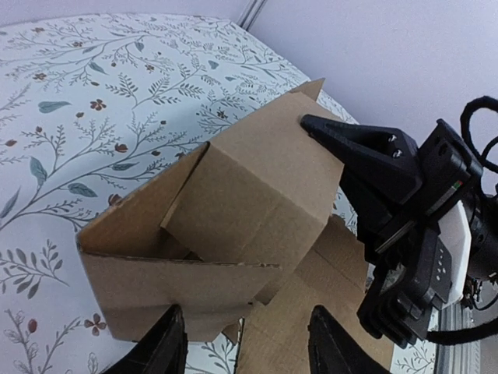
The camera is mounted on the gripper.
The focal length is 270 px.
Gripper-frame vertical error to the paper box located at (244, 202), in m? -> 0.036 metres up
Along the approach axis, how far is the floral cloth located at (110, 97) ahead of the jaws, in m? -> about 0.187 metres
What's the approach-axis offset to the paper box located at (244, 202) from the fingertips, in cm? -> about 2.8 centimetres
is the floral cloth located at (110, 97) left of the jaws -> yep
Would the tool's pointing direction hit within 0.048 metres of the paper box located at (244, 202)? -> yep
